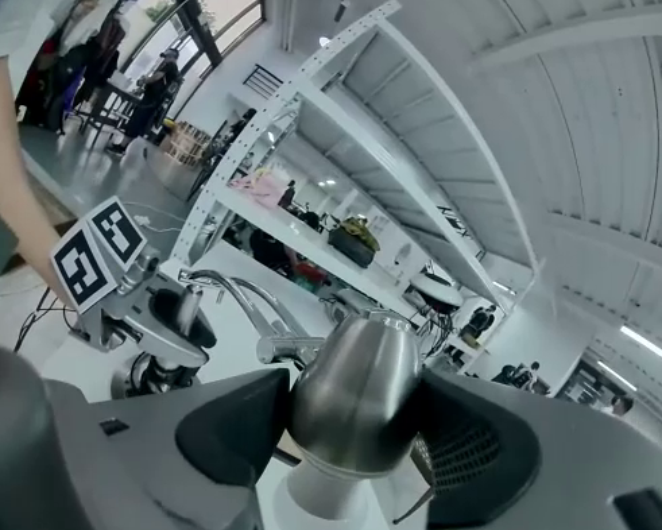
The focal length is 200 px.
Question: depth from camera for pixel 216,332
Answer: 46.6 cm

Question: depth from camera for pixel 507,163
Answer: 153.9 cm

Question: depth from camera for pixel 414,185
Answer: 70.0 cm

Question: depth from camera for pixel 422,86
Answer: 64.4 cm

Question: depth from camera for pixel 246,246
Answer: 208.4 cm

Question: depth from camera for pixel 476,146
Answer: 71.2 cm

